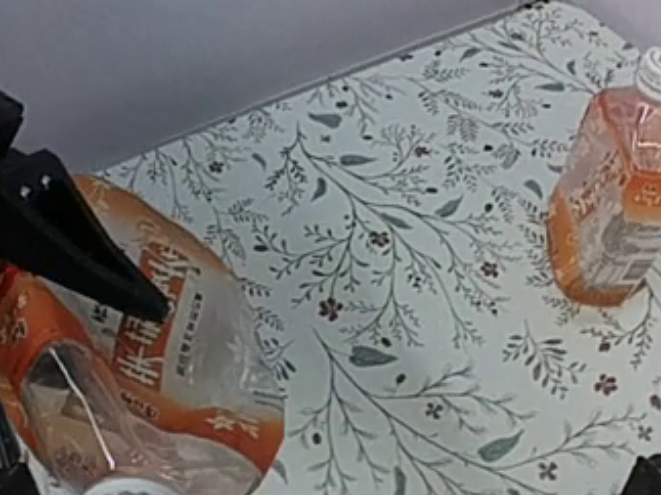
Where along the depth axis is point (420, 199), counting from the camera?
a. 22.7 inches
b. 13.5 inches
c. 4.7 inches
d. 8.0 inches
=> a. 22.7 inches
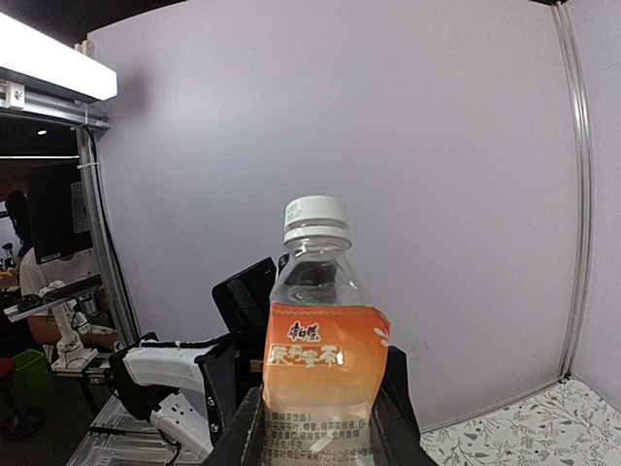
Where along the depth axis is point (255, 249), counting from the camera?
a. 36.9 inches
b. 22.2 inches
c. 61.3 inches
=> b. 22.2 inches
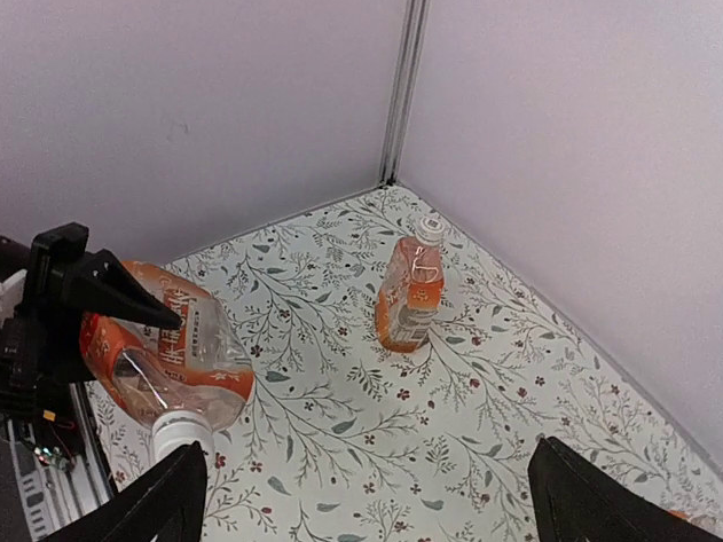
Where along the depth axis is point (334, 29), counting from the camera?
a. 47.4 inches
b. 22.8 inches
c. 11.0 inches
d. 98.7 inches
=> b. 22.8 inches
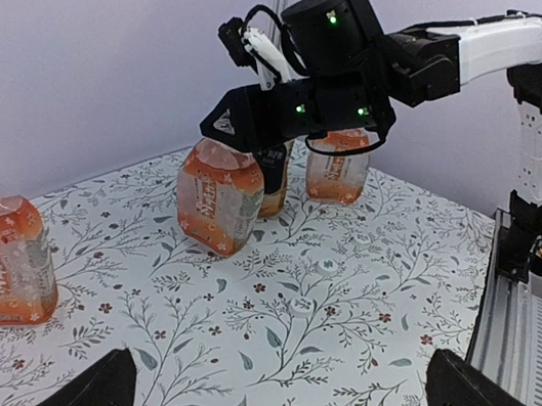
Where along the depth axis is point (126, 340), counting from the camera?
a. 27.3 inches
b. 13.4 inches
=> b. 13.4 inches
